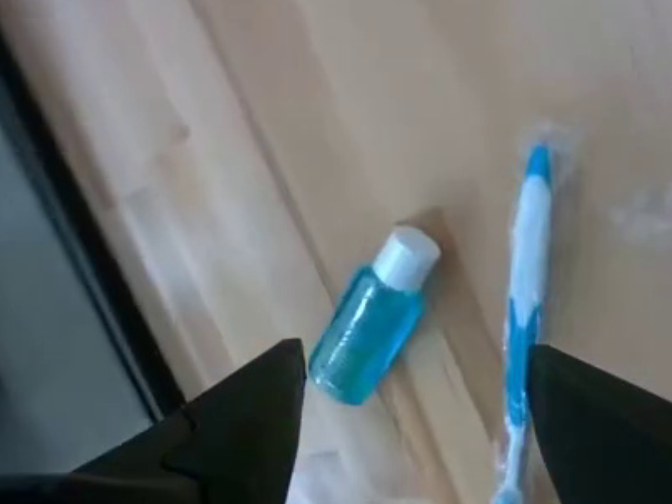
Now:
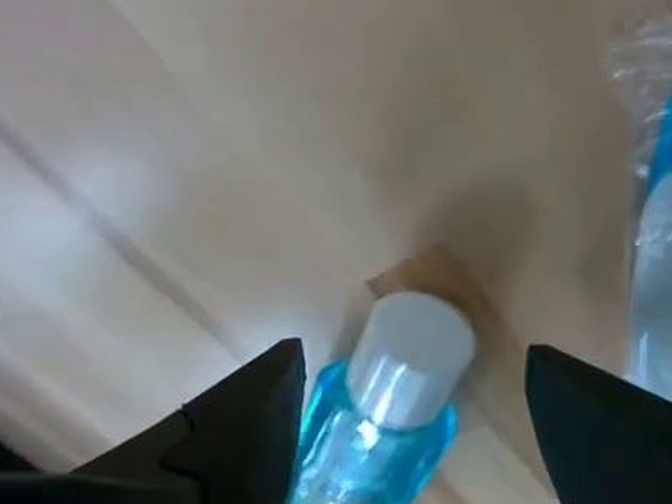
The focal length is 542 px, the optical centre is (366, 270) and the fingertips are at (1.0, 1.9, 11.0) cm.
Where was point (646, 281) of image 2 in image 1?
[518, 241]
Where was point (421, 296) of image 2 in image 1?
[417, 227]
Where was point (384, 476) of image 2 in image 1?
[374, 330]
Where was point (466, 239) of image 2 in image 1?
[446, 204]
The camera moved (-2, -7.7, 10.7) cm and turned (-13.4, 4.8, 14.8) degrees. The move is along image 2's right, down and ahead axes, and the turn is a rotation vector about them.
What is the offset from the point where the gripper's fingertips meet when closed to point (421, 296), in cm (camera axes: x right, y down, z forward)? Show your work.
In image 1: (417, 227)
Lens distortion: small
With the camera's turn undone = (417, 227) rotated by (13.4, -4.8, -14.8) degrees = (343, 90)
Parallax in y = 90 - 296 = -206 px
Pixels from centre = 90 - 270 = -180 px
Depth = (focal length · move down - pixels from centre · move ahead) / parallax = (542 · (-7.7) - (-180) · 10.7) / (-206) = (-4173.4 - (-1926)) / (-206) = -2247.4 / (-206) = 10.9 cm
Right of the camera = (x - centre x) · depth / focal length = (421 - 366) · 10.9 / 542 = 1.1 cm
Down from the camera = (y - centre y) · depth / focal length = (296 - 270) · 10.9 / 542 = 0.5 cm
From the fingertips = (right, down, depth) - fingertips = (1.1, 0.5, 10.9) - (1.0, 1.9, 11.0) = (0.1, -1.4, -0.1) cm
Would the fingertips close on that exact spot? maybe
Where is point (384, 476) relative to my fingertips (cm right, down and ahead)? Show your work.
In image 1: (374, 330)
Lens distortion: small
With the camera's turn undone = (374, 330) rotated by (13.4, -4.8, -14.8) degrees = (328, 206)
Parallax in y = 206 - 476 = -270 px
Pixels from centre = 206 - 270 = -64 px
Depth = (focal length · move down - pixels from centre · move ahead) / parallax = (542 · (-7.7) - (-64) · 10.7) / (-270) = (-4173.4 - (-684.8)) / (-270) = -3488.6 / (-270) = 12.9 cm
Right of the camera = (x - centre x) · depth / focal length = (384 - 366) · 12.9 / 542 = 0.4 cm
Down from the camera = (y - centre y) · depth / focal length = (476 - 270) · 12.9 / 542 = 4.9 cm
From the fingertips = (right, down, depth) - fingertips = (0.4, 4.9, 12.9) - (1.0, 1.9, 11.0) = (-0.6, 3.0, 1.9) cm
Would the fingertips close on that exact spot? no
